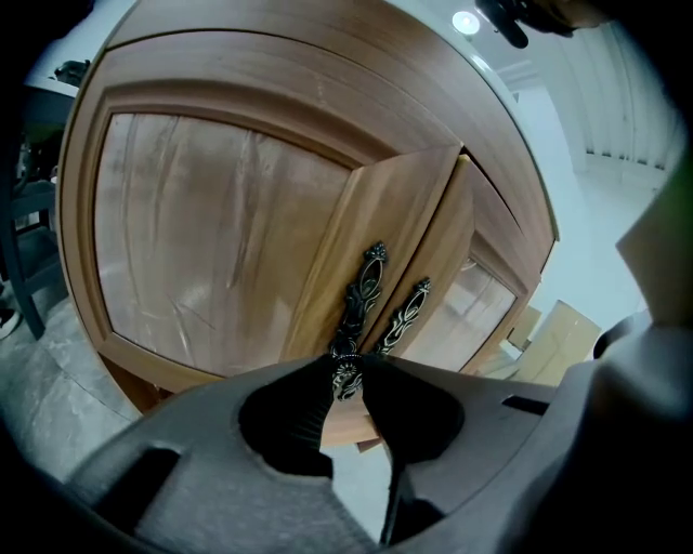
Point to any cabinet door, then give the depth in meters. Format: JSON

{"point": [381, 235], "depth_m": 0.09}

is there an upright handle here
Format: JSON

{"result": true}

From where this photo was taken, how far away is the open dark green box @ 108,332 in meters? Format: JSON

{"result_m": null}

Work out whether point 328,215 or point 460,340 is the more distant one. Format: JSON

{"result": "point 460,340"}

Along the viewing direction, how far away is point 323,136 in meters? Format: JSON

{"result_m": 0.07}

